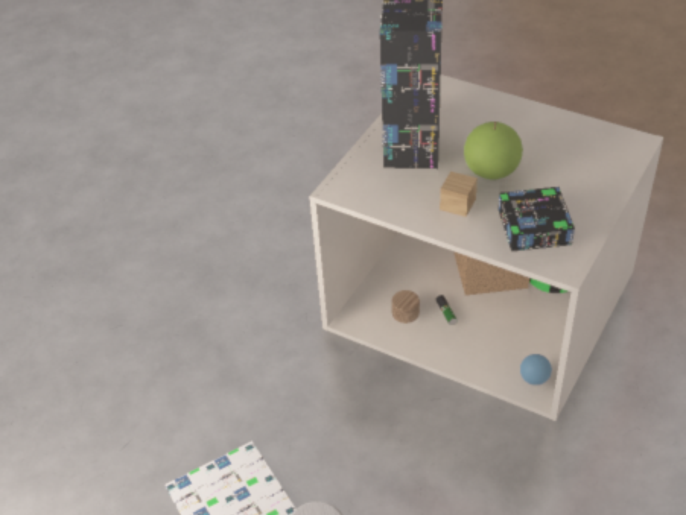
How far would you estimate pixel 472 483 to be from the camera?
50.01 inches

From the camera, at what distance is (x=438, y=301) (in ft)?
4.825

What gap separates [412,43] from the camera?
3.902ft

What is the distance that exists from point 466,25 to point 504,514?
1.106 metres

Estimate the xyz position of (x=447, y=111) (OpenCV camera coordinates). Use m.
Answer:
(0.145, -0.201, 1.404)

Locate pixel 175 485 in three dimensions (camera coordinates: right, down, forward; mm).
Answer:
(-213, 290, 1281)

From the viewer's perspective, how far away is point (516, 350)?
141.3 centimetres

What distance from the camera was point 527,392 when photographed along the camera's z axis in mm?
1358

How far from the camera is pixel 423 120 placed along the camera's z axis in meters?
1.265

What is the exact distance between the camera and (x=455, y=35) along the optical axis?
199.8cm

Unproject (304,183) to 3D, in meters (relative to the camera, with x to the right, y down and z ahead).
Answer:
(-0.063, -0.124, 1.705)

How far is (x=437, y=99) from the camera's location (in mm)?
1241

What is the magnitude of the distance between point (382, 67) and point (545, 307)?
461 millimetres

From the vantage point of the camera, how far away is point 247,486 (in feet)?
4.179
